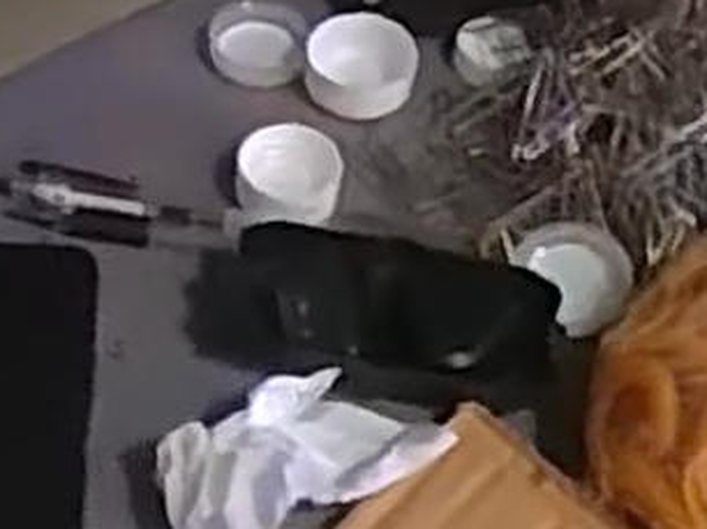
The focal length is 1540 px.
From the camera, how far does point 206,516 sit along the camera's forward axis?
18.09 inches

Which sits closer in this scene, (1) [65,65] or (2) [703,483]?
(2) [703,483]

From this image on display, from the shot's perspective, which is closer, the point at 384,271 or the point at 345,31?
the point at 384,271

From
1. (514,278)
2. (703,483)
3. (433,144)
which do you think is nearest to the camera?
(703,483)

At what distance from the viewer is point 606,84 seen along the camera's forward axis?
58.0 centimetres

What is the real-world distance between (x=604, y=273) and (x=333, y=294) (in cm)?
9.8

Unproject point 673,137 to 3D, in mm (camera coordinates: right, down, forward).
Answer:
(115, -46, 567)

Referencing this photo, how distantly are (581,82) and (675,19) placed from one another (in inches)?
1.73

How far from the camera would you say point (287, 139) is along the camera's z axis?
1.880 feet

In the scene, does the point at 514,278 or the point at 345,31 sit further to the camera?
the point at 345,31

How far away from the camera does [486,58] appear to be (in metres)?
0.631

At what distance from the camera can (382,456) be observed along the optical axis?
495 millimetres

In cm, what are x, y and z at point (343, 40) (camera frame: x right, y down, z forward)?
(-0.4, -9.1, 62.4)

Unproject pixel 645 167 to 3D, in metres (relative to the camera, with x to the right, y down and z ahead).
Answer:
(0.105, -0.035, 0.565)

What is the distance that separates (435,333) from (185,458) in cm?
10.5

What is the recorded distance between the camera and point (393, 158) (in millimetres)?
612

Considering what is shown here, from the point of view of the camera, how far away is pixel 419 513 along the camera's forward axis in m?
0.489

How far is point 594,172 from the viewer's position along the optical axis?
56.9 cm

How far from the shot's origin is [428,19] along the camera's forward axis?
25.37 inches

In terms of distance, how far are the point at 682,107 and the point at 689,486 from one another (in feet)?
0.524

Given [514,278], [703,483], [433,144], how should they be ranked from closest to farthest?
1. [703,483]
2. [514,278]
3. [433,144]

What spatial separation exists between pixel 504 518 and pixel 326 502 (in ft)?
0.183

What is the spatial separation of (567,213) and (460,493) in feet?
0.408
